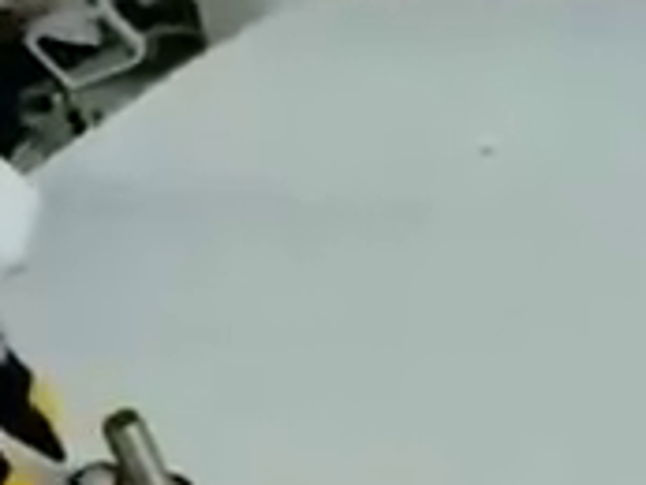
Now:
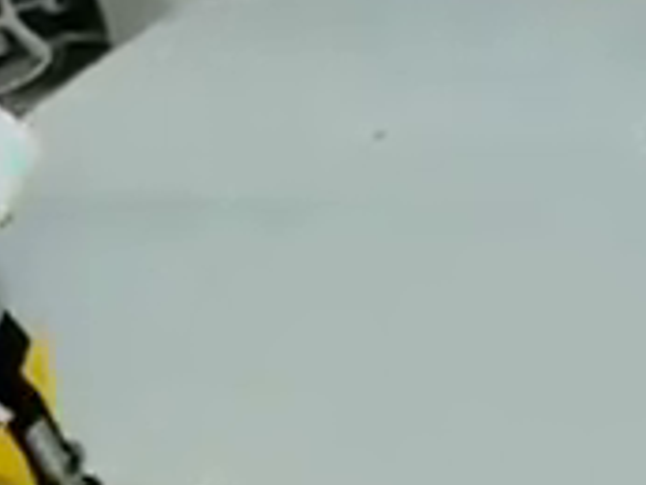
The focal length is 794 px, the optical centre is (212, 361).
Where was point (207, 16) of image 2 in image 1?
[299, 21]
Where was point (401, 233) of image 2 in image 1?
[505, 252]
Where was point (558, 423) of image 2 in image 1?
out of view
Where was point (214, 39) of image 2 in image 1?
[305, 45]
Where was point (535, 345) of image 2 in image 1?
[637, 376]
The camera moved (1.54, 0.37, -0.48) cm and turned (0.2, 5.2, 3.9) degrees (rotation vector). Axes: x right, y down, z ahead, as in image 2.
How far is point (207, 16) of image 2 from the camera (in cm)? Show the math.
Same point in image 1: (299, 21)
Lens distortion: too large to triangulate
Estimated depth: about 109.1 cm
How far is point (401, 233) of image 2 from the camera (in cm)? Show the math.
Same point in image 1: (505, 252)
Lens distortion: too large to triangulate
Estimated depth: about 49.9 cm
